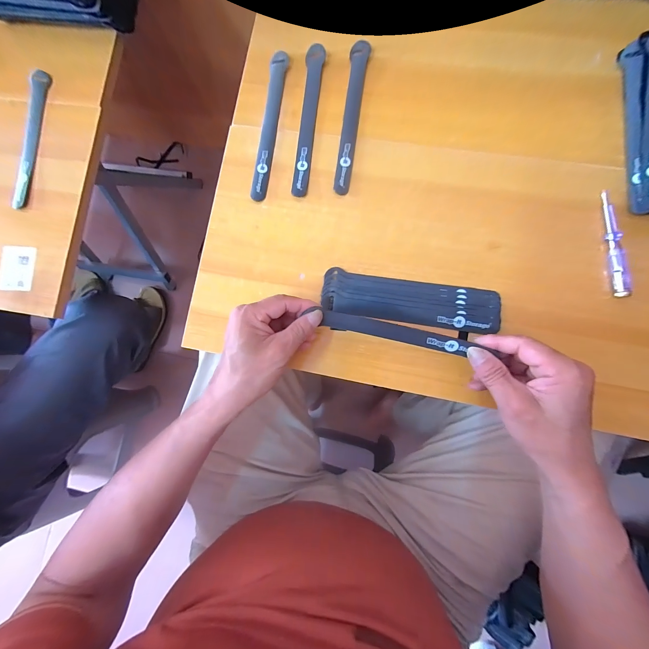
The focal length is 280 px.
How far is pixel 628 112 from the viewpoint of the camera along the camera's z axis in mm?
316

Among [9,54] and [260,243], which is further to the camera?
[9,54]

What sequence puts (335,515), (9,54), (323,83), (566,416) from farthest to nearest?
(9,54)
(323,83)
(335,515)
(566,416)

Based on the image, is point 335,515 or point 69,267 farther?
point 69,267

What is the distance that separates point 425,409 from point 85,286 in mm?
1032

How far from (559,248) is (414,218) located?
0.552 feet

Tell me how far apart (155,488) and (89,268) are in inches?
35.21

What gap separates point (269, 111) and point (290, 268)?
0.696ft

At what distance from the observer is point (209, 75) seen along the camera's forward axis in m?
0.799

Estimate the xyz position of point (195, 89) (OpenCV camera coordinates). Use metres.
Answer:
(-0.379, -0.693, 0.813)

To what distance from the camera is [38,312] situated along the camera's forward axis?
365 millimetres

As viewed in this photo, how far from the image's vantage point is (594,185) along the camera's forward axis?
1.036ft

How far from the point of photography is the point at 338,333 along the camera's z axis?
0.331 metres

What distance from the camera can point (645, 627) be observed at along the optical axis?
219 millimetres

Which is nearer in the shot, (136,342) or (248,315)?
(248,315)

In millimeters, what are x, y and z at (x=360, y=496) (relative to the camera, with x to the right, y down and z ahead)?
(51, 246, 395)

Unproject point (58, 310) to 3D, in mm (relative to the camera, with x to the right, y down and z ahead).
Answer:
(-359, -19, 373)

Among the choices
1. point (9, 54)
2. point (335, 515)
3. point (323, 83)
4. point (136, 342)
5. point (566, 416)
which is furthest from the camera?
point (9, 54)

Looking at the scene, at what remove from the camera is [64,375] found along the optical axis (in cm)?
45.1

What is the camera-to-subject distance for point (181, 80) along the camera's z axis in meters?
0.789

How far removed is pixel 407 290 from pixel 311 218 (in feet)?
0.494

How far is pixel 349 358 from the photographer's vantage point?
0.328m

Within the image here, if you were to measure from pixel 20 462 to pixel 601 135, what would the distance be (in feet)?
3.075
